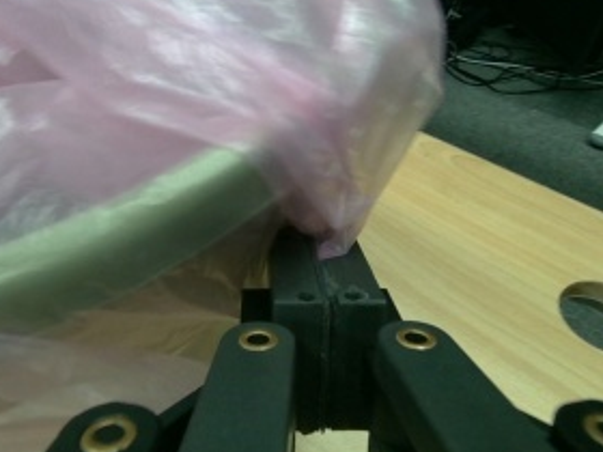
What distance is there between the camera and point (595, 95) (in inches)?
64.31

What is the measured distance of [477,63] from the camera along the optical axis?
177.5 centimetres

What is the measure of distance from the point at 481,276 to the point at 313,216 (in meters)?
0.23

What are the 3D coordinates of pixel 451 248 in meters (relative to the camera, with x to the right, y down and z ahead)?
(0.098, 0.015, 0.317)

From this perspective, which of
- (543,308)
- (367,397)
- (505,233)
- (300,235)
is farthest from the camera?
(505,233)

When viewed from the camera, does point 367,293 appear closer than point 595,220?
Yes

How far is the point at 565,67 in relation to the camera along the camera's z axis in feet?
5.64

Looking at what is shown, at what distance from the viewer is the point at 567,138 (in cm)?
147.4

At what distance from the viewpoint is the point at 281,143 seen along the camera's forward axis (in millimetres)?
88

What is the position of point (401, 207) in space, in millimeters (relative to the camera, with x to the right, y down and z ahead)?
(71, -13, 344)

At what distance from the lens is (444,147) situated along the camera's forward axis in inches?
15.45

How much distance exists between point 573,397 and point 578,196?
1.22 meters

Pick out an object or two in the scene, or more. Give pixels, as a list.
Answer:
- bag [80, 74]

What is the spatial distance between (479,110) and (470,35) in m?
0.45

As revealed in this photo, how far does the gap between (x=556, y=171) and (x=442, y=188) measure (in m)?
1.19

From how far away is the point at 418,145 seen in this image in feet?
1.29

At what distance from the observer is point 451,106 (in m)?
1.61

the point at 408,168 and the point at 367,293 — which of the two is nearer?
the point at 367,293
